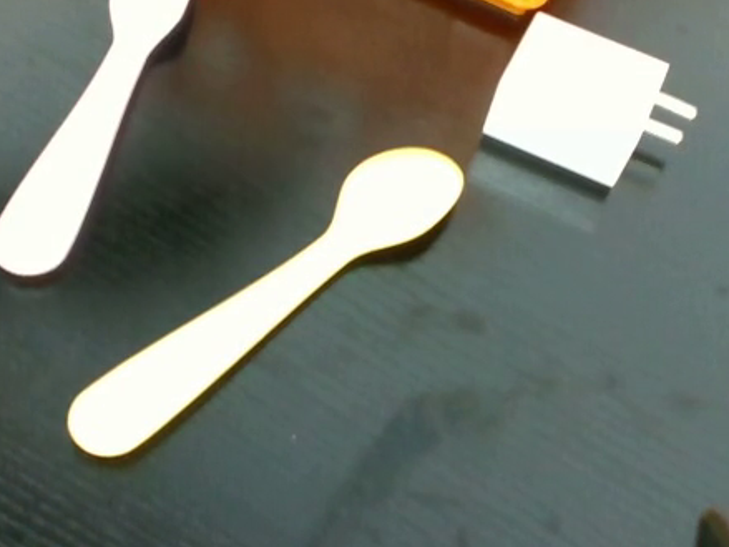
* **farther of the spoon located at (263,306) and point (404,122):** Point (404,122).
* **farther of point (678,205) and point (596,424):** Point (678,205).
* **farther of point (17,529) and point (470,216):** Point (470,216).
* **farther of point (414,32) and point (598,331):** Point (414,32).
